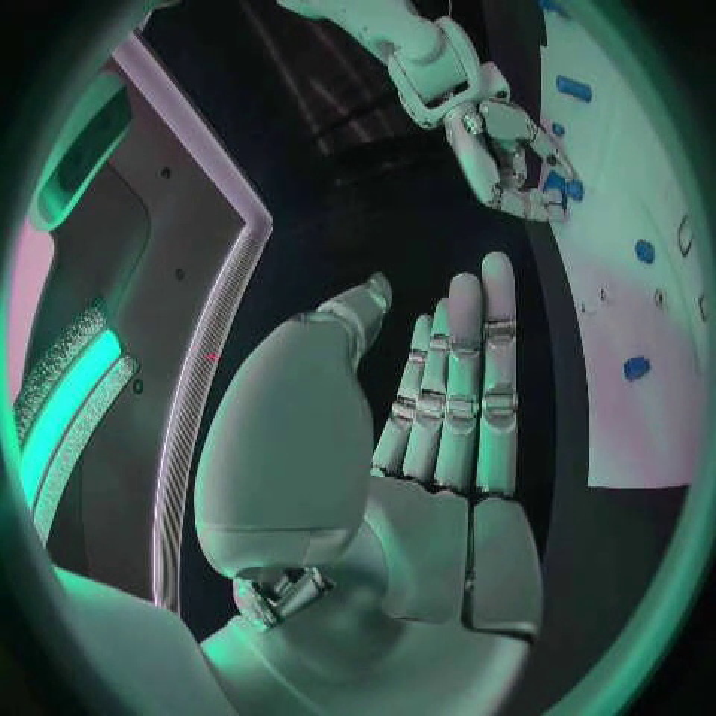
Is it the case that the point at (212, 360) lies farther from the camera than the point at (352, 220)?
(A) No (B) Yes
B

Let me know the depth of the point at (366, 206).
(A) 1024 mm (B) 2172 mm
A

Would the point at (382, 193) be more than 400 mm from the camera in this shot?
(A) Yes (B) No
A

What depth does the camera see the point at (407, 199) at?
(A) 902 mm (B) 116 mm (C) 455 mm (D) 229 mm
A

